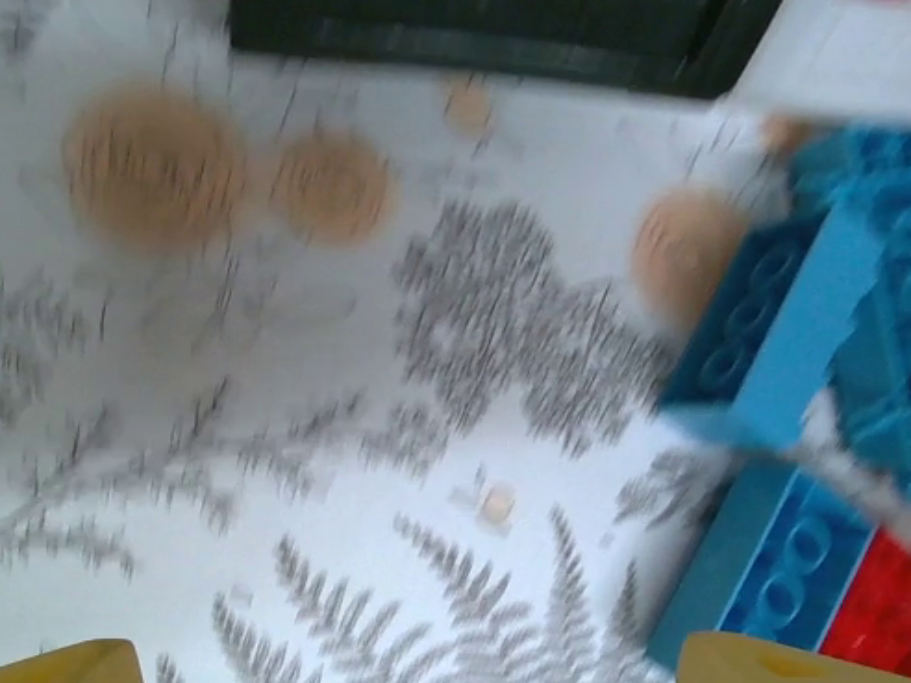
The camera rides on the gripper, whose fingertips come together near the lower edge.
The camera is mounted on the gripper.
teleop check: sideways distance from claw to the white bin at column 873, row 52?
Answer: Right by 11.5 cm.
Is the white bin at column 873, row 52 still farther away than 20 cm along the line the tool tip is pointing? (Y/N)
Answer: N.
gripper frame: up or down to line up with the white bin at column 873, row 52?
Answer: Up.
